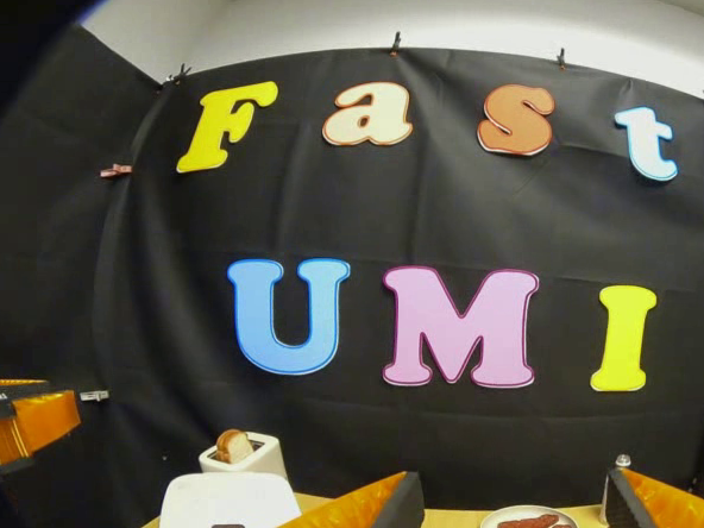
Looking through the camera, the surface at (682, 152) is about 0.787 m away.
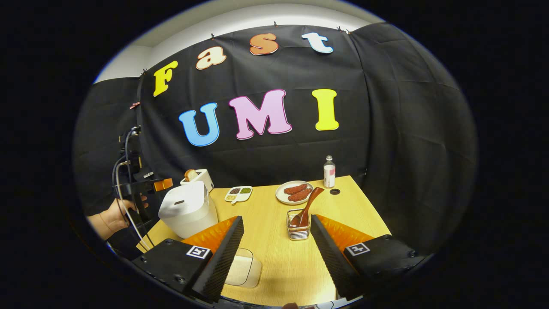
Looking through the camera, the plate at (281, 195) is about 0.693 m away.
